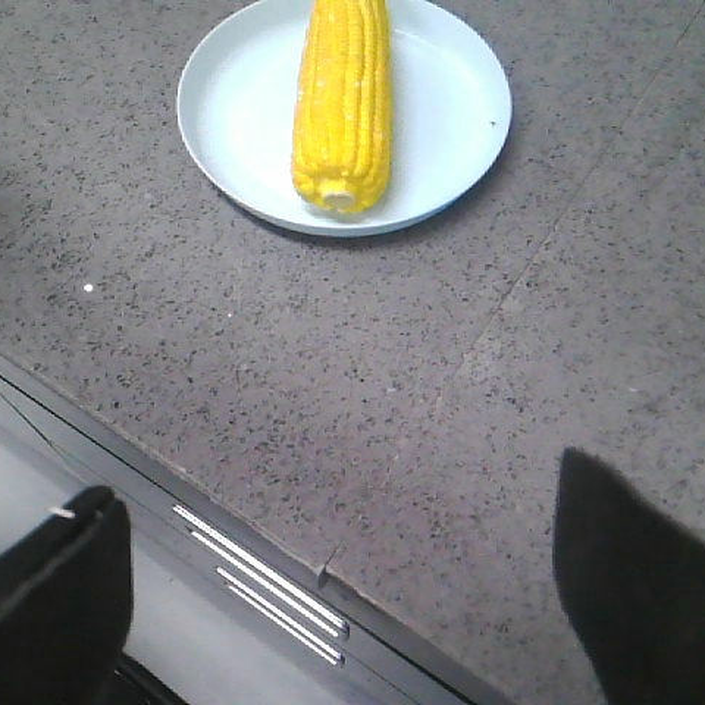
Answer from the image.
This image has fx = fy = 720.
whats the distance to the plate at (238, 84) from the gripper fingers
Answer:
Estimated at 36.5 centimeters.
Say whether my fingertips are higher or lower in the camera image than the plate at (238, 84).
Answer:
The fingertips are lower in the camera image.
